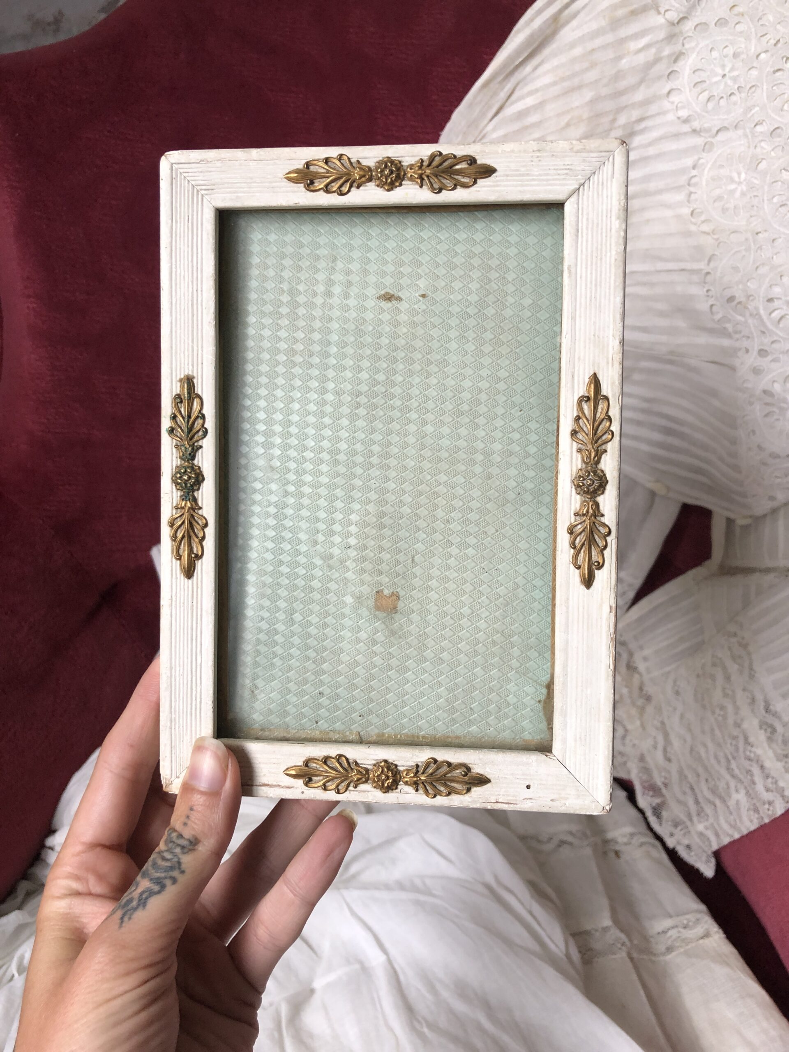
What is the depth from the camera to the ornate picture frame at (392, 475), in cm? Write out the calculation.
Edge pixels: (396, 146), (396, 801)
True size parallel to the image plane ~ 20.5 cm
Size in the image = 801 - 146 = 655 px
Focal length ~ 850 px
Distance from the camera = focal length * true size / size in the image = 850 * 20.5 / 655 = 26.6 cm
